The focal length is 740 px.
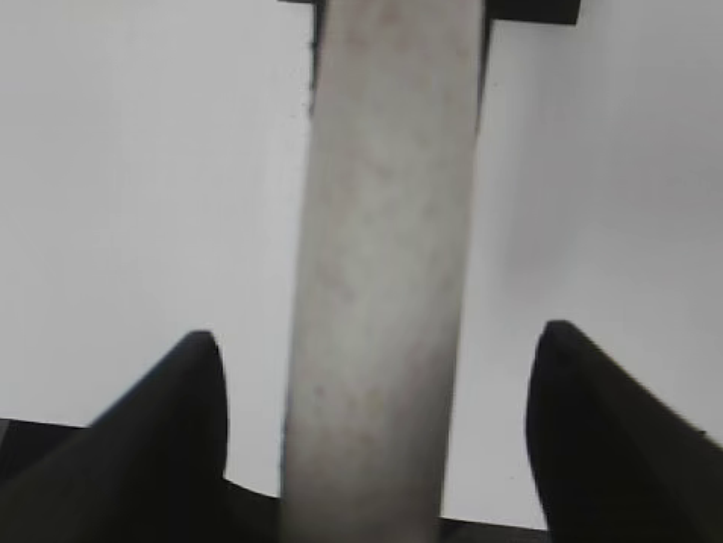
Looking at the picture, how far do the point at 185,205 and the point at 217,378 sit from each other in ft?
0.422

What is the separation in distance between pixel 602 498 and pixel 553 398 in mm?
19

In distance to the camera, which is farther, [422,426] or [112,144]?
[112,144]

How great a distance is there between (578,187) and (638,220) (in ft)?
0.070

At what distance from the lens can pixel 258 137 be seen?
219 mm

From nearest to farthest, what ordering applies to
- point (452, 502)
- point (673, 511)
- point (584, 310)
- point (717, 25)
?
1. point (673, 511)
2. point (717, 25)
3. point (584, 310)
4. point (452, 502)

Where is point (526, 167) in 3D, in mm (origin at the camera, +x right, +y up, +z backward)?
(48, 30, -214)

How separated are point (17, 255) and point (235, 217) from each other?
76mm

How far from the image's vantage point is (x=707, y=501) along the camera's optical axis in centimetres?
7.2

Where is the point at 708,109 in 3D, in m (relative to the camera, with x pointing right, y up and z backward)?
(0.095, 0.044, -0.199)

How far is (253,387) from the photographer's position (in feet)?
0.879

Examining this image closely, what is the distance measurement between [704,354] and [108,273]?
0.196 meters

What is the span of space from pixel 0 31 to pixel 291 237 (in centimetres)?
10.1

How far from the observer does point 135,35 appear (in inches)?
8.18

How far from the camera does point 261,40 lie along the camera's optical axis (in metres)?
0.204

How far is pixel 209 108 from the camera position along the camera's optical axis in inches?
8.51

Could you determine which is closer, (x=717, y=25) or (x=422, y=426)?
(x=422, y=426)

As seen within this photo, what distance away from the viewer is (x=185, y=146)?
0.732ft

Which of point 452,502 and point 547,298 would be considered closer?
point 547,298

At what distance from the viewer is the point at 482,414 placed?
263mm

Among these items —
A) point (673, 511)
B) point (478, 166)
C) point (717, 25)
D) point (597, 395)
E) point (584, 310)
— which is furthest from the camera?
point (584, 310)

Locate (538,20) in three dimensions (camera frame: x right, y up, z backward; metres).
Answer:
(0.046, 0.065, -0.190)

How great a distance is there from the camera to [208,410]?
0.362 ft
